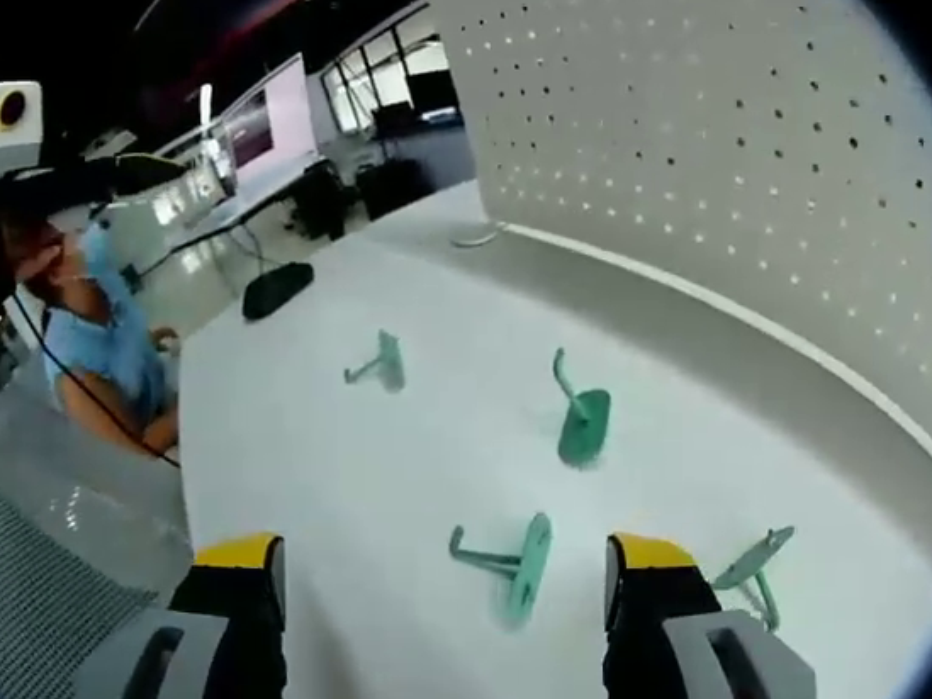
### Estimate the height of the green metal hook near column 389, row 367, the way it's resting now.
0.018 m.

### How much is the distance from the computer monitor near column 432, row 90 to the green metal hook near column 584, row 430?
3.011 m.

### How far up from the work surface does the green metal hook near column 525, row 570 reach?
0.019 m.

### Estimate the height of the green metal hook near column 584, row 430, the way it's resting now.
0.016 m.

